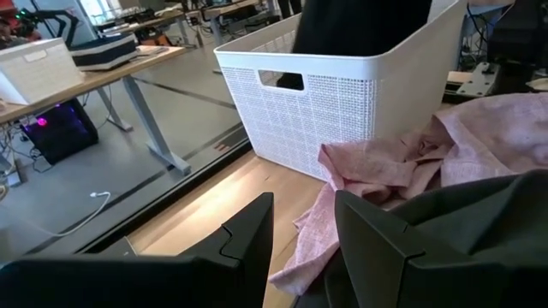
Suppose the photo fades out column by column, beginning on the left. Is the dark grey-olive garment at pixel <488, 213> gone before the middle of the picture?
No.

If the two vertical halves of the frame changed places, would the part of the dark grey-olive garment at pixel <488, 213> be found to the left of the centre line?
Yes.

